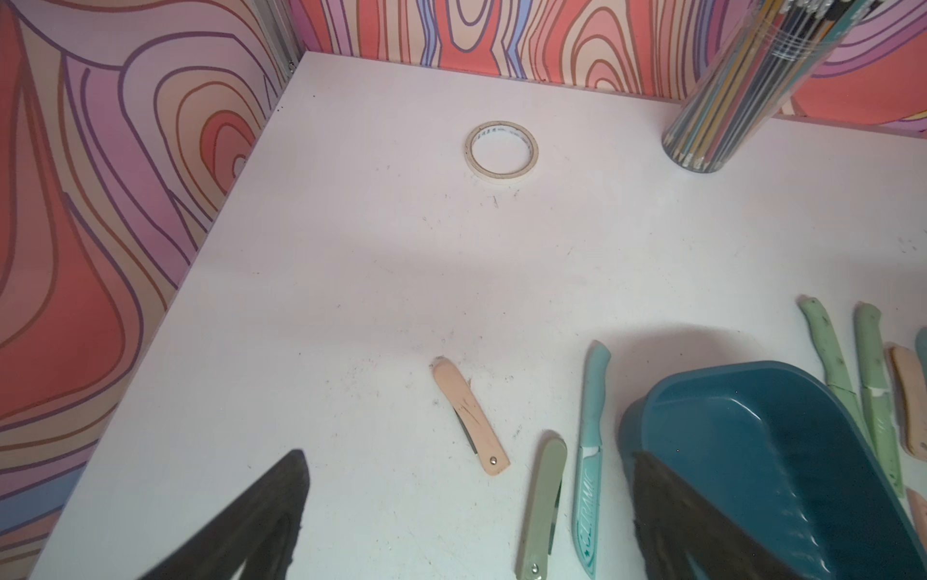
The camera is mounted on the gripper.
How far are the gripper fingertips from the pale teal fruit knife @ <596, 361> (inches)? Digits only.
9.4
I want to point straight at the tape roll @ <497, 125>. In my camera view, up or down?
up
how far left-right is the tape roll relative to the hand
Report lengths in inches.
right: 1.7
How far off is the tape roll from whoever took this picture (inches)? Digits only.
16.4
